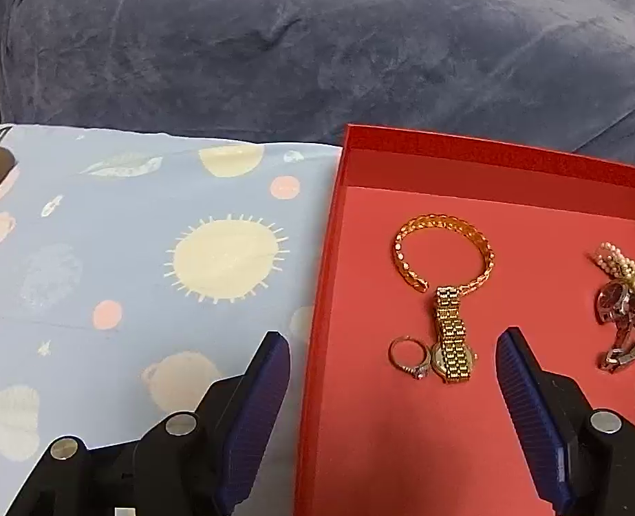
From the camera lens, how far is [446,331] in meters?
0.200

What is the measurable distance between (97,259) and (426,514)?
225mm

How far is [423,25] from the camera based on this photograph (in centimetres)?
57.4

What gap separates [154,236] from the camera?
250 mm

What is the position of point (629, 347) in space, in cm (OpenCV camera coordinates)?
(17.7, 5.6, 19.5)

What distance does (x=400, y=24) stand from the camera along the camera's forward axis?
1.903 feet

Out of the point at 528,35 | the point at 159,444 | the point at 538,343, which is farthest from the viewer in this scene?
the point at 528,35

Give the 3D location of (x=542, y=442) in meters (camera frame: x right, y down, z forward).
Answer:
(0.044, 0.039, 0.073)

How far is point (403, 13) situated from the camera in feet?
1.880

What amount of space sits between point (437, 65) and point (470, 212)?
0.445 metres

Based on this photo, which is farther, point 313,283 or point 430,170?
point 430,170

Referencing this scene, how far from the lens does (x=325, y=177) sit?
11.17 inches

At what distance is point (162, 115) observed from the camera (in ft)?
2.494

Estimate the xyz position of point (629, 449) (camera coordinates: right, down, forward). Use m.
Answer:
(0.056, 0.038, 0.058)

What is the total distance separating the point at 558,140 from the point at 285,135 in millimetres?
478

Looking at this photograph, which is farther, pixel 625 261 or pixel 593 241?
pixel 593 241

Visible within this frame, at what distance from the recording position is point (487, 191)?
26.3 cm

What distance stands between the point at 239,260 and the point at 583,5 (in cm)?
78.9

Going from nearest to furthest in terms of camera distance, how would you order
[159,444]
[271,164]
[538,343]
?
[159,444] < [538,343] < [271,164]

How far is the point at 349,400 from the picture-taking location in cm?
19.1

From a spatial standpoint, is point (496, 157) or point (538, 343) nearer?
point (538, 343)

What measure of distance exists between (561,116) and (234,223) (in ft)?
1.963

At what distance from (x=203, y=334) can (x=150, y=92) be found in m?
0.677
